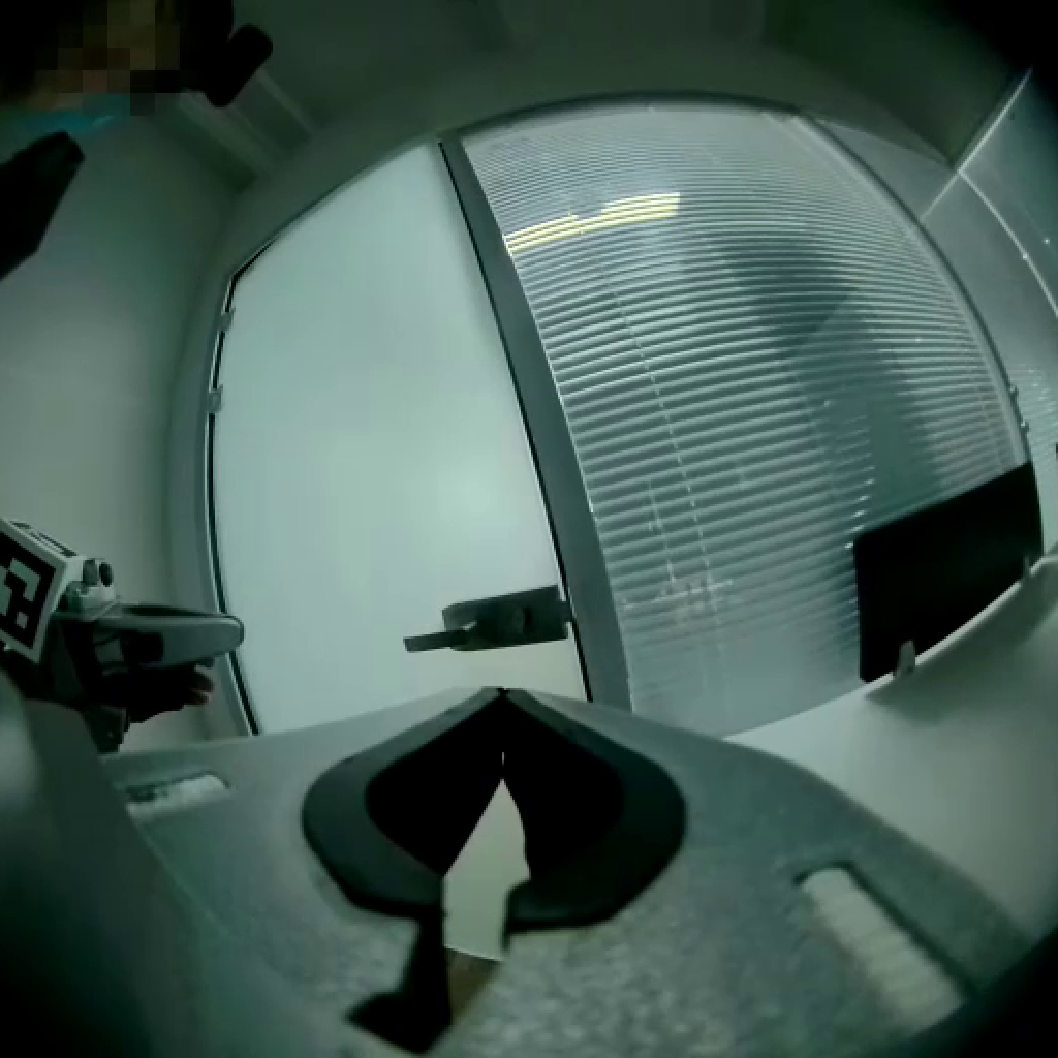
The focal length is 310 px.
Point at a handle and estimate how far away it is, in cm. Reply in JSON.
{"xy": [496, 616], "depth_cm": 41.1}
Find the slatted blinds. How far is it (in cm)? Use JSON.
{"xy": [773, 414], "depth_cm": 37.4}
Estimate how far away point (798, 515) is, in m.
0.36
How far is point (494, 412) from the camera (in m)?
0.48
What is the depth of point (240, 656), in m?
0.64
